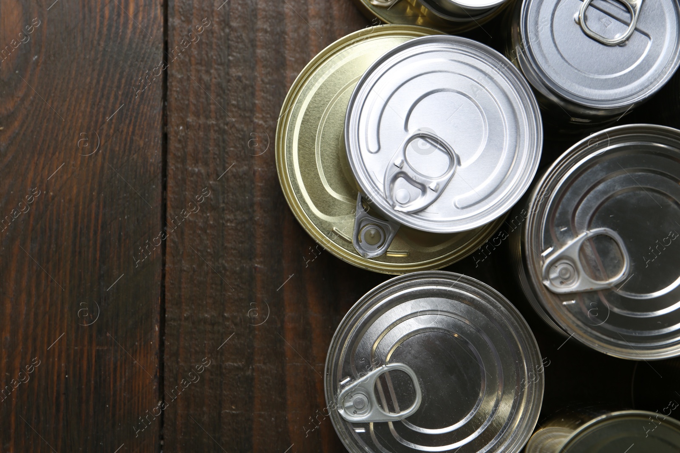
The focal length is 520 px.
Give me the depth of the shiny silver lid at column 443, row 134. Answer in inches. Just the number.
7.6
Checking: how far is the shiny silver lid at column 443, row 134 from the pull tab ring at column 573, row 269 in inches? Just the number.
2.7
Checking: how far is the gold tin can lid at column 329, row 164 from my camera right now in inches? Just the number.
8.2
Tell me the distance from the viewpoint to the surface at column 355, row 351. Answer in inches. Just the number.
8.0
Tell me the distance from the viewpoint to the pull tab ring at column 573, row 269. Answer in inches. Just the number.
7.6
